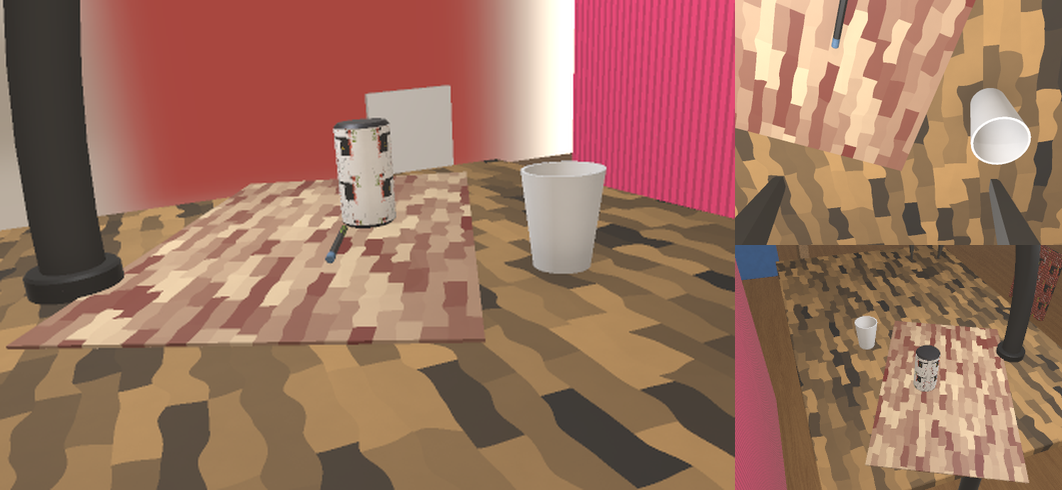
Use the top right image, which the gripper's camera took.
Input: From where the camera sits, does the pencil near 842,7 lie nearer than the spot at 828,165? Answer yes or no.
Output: Yes.
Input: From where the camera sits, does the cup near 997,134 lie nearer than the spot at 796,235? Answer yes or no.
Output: Yes.
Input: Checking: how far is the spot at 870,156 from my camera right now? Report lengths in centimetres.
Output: Around 57.3 cm.
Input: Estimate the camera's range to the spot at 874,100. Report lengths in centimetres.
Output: Around 51.8 cm.
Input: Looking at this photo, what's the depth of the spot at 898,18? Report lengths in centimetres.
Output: Around 45.4 cm.
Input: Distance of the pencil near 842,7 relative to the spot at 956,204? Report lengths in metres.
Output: Around 0.371 m.
